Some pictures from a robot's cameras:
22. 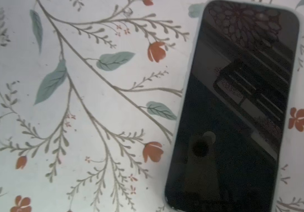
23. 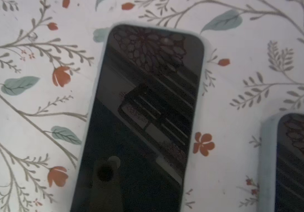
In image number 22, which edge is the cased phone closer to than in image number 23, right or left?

Right.

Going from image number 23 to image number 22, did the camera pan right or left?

Left.

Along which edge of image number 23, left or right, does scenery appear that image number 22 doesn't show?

Right.

